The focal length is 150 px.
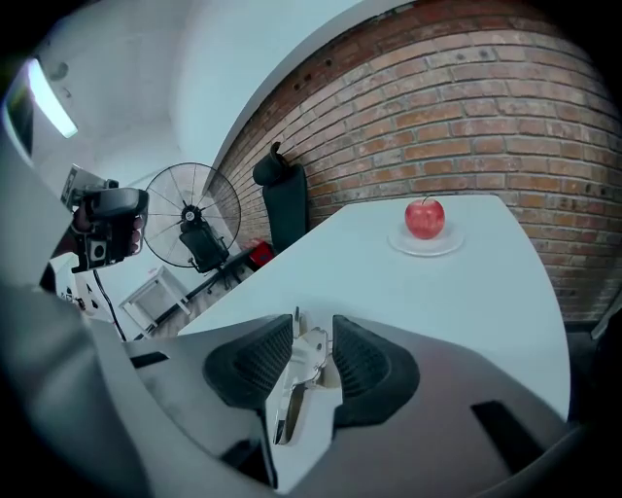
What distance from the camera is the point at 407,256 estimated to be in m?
0.246

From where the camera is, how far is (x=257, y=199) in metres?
1.270

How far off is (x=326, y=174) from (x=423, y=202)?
0.561 metres

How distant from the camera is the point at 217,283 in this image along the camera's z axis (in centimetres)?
243.1

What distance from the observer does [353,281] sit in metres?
0.250

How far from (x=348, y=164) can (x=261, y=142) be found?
64.7cm

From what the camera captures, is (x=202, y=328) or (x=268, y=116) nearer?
(x=202, y=328)

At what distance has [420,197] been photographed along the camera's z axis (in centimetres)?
45.5

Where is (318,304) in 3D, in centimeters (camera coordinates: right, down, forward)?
(1.0, 9.6, 23.4)

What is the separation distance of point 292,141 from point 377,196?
1.795 ft

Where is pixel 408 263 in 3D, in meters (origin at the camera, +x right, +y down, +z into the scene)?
(0.169, 0.029, 0.231)

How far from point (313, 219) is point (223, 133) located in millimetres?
918

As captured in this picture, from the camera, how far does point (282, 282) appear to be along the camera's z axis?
32.8 centimetres

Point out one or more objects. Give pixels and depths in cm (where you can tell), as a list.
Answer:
- tabletop (408, 293): 18.4 cm
- fan (191, 217)
- apple (425, 217): 23.4 cm

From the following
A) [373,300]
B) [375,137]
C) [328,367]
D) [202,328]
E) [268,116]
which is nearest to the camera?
[328,367]

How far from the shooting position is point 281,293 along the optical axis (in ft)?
0.971

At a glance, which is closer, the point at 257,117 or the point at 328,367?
the point at 328,367

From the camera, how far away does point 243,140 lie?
3.067ft
